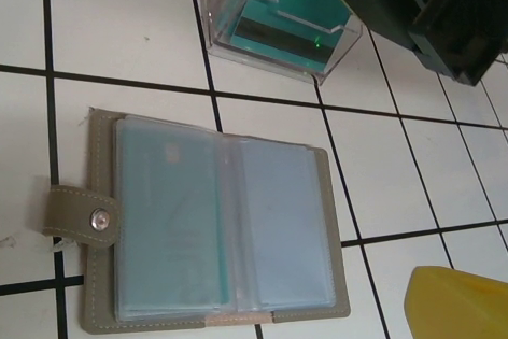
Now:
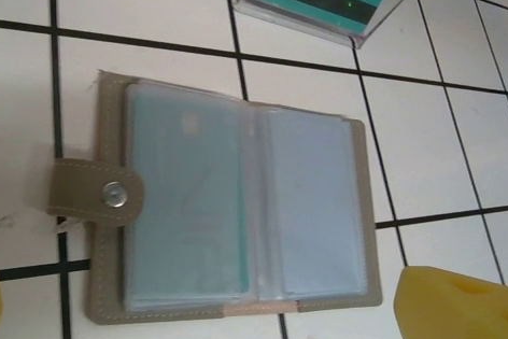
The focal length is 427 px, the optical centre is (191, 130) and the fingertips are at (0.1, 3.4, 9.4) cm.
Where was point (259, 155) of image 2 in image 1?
[234, 180]
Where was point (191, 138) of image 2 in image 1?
[172, 166]
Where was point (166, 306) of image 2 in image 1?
[154, 316]
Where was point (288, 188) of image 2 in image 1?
[261, 210]
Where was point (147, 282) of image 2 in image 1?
[137, 294]
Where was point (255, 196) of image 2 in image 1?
[231, 217]
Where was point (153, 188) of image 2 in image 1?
[140, 211]
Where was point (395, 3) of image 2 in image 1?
[349, 46]
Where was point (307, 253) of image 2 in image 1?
[279, 268]
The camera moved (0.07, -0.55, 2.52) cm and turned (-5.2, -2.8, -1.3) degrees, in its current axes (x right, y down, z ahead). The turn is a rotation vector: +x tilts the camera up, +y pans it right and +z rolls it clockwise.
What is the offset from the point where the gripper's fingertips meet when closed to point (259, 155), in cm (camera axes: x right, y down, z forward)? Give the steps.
Same point in image 1: (234, 180)
Lens distortion: small
With the camera's turn undone = (234, 180) rotated by (5.2, 2.8, 1.3) degrees = (254, 142)
Parallax in y = 142 − 155 = -13 px
Pixels from centre = 142 − 130 = 12 px
Depth = (focal length × move down − pixels from centre × move ahead) ÷ parallax = (427 × (-0.55) − 12 × 2.52) ÷ (-13) = (-234.85 − 30.24) ÷ (-13) = -265.09 ÷ (-13) = 20.4 cm
Right of the camera = (x − centre x) × depth ÷ focal length = (259 − 191) × 20.4 ÷ 427 = 3.2 cm
Down from the camera = (y − centre y) × depth ÷ focal length = (155 − 130) × 20.4 ÷ 427 = 1.2 cm
Offset = (right, down, depth) − fingertips = (3.2, 1.2, 20.4) − (0.1, 3.4, 9.4) = (3.1, -2.2, 11.0) cm
Is that point where the fingertips would close? no
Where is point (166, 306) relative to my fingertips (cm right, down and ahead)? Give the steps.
Same point in image 1: (154, 316)
Lens distortion: small
With the camera's turn undone = (154, 316) rotated by (5.2, 2.8, 1.3) degrees = (172, 270)
Parallax in y = 270 − 306 = -36 px
Pixels from centre = 270 − 130 = 140 px
Depth = (focal length × move down − pixels from centre × move ahead) ÷ parallax = (427 × (-0.55) − 140 × 2.52) ÷ (-36) = (-234.85 − 352.8) ÷ (-36) = -587.65 ÷ (-36) = 16.3 cm
Right of the camera = (x − centre x) × depth ÷ focal length = (166 − 191) × 16.3 ÷ 427 = -1.0 cm
Down from the camera = (y − centre y) × depth ÷ focal length = (306 − 130) × 16.3 ÷ 427 = 6.7 cm
Offset = (right, down, depth) − fingertips = (-1.0, 6.7, 16.3) − (0.1, 3.4, 9.4) = (-1.1, 3.3, 6.9) cm
Is that point where the fingertips would close? no
